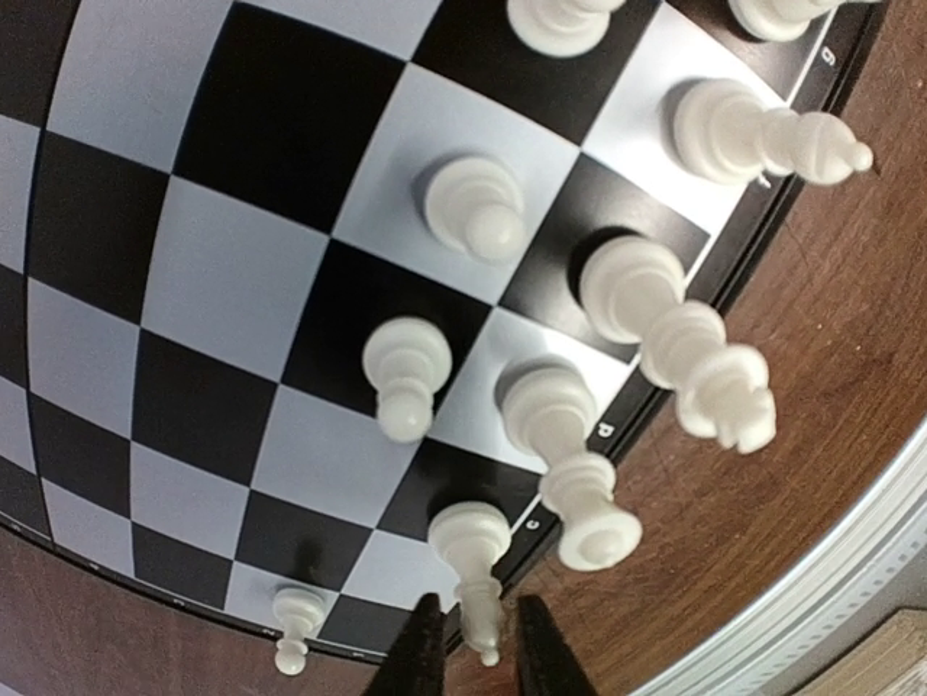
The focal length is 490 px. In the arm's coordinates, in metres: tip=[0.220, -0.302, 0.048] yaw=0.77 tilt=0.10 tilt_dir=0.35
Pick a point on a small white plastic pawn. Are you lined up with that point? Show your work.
Small white plastic pawn: pixel (555, 28)
Spot straight below the gripper: (482, 614)
Gap right in the image ≈ 0.013 m
Gap up in the image ≈ 0.106 m
Image right, in the arm's axes = (cos(yaw), sin(yaw)) = (cos(0.77), sin(0.77)) = (0.718, 0.696)
Image up, in the arm's axes = (-sin(yaw), cos(yaw)) = (-0.696, 0.718)
Move = gap right × image right + gap up × image up = 0.013 × (0.718, 0.696) + 0.106 × (-0.696, 0.718) = (-0.064, 0.085) m
Goal = tip + move = (0.220, -0.302) + (-0.064, 0.085) = (0.156, -0.217) m
Distance to move = √((-0.064)² + 0.085²) = 0.106 m
Lined up (within 0.02 m)? 0.106 ≥ 0.02, so no
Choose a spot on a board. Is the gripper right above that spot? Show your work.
Board: pixel (217, 166)
Spot straight below the gripper: (482, 614)
Gap right in the image ≈ -0.043 m
Gap up in the image ≈ 0.088 m
Image right, in the arm's axes = (cos(yaw), sin(yaw)) = (cos(0.77), sin(0.77)) = (0.718, 0.696)
Image up, in the arm's axes = (-sin(yaw), cos(yaw)) = (-0.696, 0.718)
Move = gap right × image right + gap up × image up = -0.043 × (0.718, 0.696) + 0.088 × (-0.696, 0.718) = (-0.092, 0.033) m
Goal = tip + move = (0.220, -0.302) + (-0.092, 0.033) = (0.128, -0.269) m
Distance to move = √((-0.092)² + 0.033²) = 0.098 m
Lined up (within 0.02 m)? 0.098 ≥ 0.02, so no
